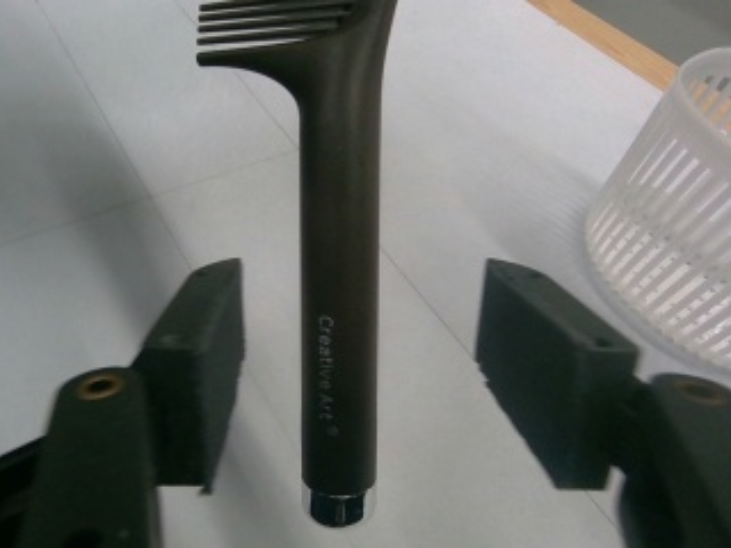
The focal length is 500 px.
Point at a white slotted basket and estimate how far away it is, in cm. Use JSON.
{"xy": [695, 211], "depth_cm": 20.5}
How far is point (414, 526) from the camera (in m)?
0.184
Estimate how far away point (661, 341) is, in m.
0.242
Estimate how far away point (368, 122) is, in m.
0.083
